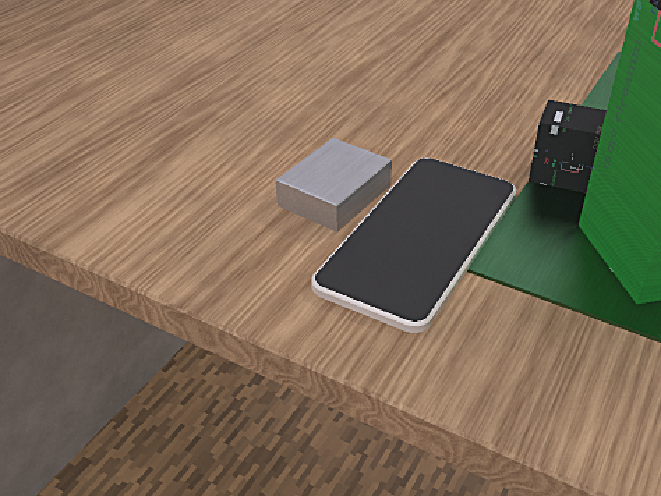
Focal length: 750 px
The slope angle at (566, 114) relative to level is 0 degrees.
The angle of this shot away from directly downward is 50 degrees.
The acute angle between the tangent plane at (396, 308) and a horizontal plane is 2 degrees.
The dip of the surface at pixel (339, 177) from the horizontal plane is 0 degrees.
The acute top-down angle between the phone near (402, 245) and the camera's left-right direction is 59 degrees.
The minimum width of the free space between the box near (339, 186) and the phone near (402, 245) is 5mm.
